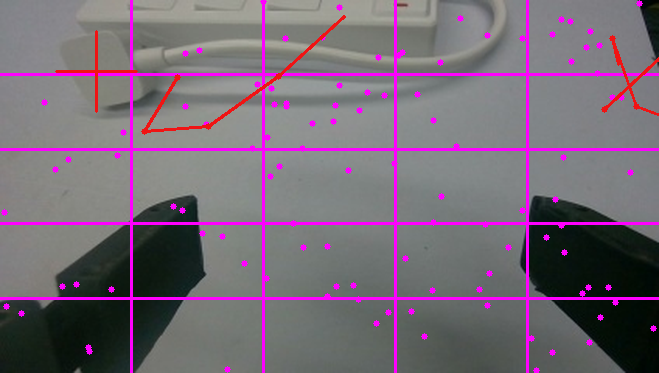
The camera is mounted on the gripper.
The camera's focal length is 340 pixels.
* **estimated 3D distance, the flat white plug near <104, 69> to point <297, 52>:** 10.3 cm
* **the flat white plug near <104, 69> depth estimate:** 17.5 cm
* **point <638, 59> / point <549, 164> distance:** 8.5 cm
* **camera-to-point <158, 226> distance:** 7.3 cm
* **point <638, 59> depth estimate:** 17.1 cm
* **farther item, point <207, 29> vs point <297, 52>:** Point <207, 29>
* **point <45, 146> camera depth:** 18.4 cm
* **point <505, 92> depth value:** 16.9 cm
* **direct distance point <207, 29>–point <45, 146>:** 11.0 cm
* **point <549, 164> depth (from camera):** 14.7 cm
